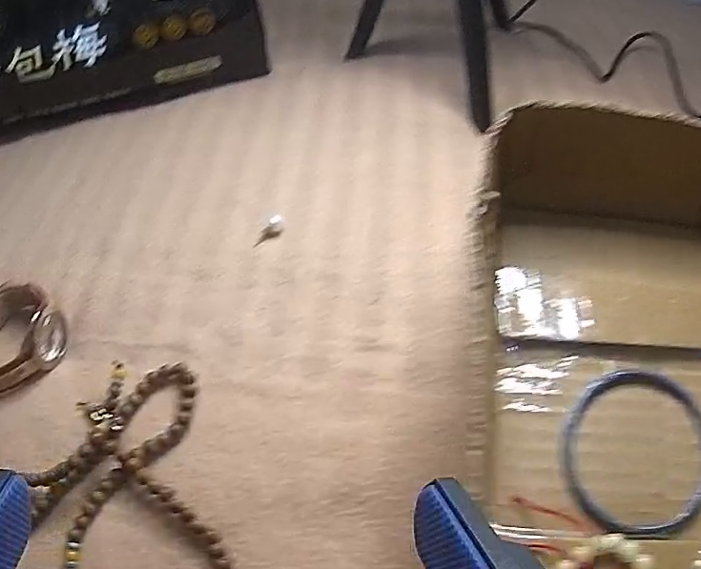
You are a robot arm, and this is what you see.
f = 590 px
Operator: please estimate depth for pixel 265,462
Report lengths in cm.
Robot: 22.9 centimetres from the camera.
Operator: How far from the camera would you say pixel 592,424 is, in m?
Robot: About 0.224 metres.
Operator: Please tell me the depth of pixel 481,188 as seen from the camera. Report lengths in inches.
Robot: It's roughly 8.8 inches from the lens.
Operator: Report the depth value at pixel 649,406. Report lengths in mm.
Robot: 226 millimetres from the camera.
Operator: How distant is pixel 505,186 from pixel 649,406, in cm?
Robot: approx 12.5 centimetres
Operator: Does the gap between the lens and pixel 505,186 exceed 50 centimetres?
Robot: no
